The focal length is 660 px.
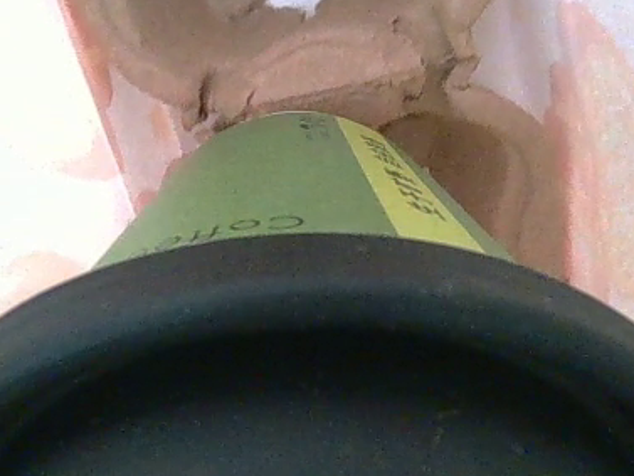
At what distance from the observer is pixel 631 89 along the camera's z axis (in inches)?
8.33

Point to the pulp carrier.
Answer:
(323, 56)

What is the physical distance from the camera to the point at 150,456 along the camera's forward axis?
0.059 metres

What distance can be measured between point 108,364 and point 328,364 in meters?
0.022

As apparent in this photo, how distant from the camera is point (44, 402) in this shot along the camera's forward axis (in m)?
0.066

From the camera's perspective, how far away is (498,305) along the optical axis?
6.2 cm

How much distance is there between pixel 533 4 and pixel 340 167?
124 mm

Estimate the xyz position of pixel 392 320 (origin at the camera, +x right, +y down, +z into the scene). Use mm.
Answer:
(7, 8, 61)

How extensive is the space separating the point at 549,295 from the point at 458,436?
17 mm

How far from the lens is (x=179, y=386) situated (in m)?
0.063

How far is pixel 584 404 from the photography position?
0.072 m

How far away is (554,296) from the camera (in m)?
0.066

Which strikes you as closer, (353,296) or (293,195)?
(353,296)

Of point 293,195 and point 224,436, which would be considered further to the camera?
point 293,195

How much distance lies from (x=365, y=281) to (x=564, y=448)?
0.091ft

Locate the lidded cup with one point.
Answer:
[288,200]

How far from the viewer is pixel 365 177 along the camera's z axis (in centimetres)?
10.4

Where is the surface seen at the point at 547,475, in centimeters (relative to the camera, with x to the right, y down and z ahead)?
(2.2, 2.3, 6.2)
